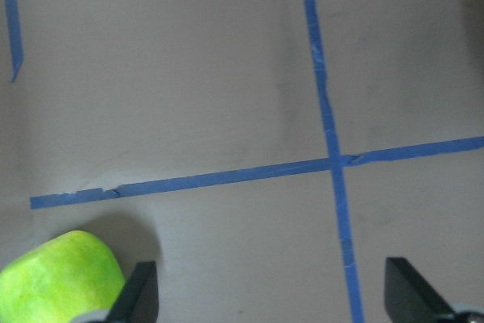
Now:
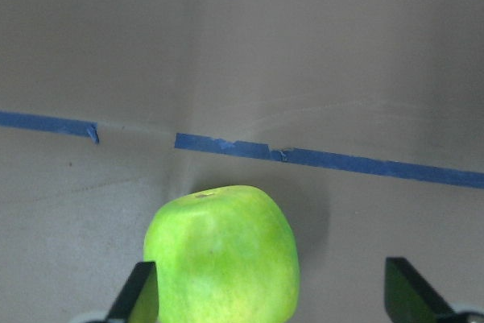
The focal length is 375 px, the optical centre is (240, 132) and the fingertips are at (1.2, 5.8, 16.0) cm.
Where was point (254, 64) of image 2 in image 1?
[76, 129]
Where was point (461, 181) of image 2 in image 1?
[254, 176]
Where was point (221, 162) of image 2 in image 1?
[68, 211]
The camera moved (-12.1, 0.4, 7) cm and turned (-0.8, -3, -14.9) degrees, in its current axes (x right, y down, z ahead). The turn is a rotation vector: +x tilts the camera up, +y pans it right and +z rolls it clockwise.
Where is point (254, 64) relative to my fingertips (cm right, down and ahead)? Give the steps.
Same point in image 1: (76, 129)
Lens distortion: small
Without the rotation = (76, 129) rotated by (0.8, 3, 14.9) degrees = (105, 85)
Parallax in x = 105 − 254 = -149 px
Pixels from centre = 105 − 240 = -135 px
Depth = (focal length × move right − pixels from centre × move ahead) / parallax = (375 × (-12.1) − (-135) × 7) / (-149) = (-4537.5 − (-945)) / (-149) = -3592.5 / (-149) = 24.1 cm
Right of the camera = (x − centre x) × depth / focal length = (254 − 240) × 24.1 / 375 = 0.9 cm
Down from the camera = (y − centre y) × depth / focal length = (64 − 132) × 24.1 / 375 = -4.4 cm
Offset = (right, down, depth) − fingertips = (0.9, -4.4, 24.1) − (1.2, 5.8, 16.0) = (-0.3, -10.2, 8.1) cm
Between the fingers? no
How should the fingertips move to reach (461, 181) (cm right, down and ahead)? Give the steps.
Same point in image 1: (254, 176)
Lens distortion: small
Without the rotation = (254, 176) rotated by (0.8, 3, 14.9) degrees = (262, 176)
Parallax in x = 262 − 461 = -199 px
Pixels from centre = 262 − 240 = 22 px
Depth = (focal length × move right − pixels from centre × move ahead) / parallax = (375 × (-12.1) − 22 × 7) / (-199) = (-4537.5 − 154) / (-199) = -4691.5 / (-199) = 23.6 cm
Right of the camera = (x − centre x) × depth / focal length = (461 − 240) × 23.6 / 375 = 13.9 cm
Down from the camera = (y − centre y) × depth / focal length = (181 − 132) × 23.6 / 375 = 3.1 cm
Offset = (right, down, depth) − fingertips = (13.9, 3.1, 23.6) − (1.2, 5.8, 16.0) = (12.7, -2.7, 7.6) cm
Between the fingers? no
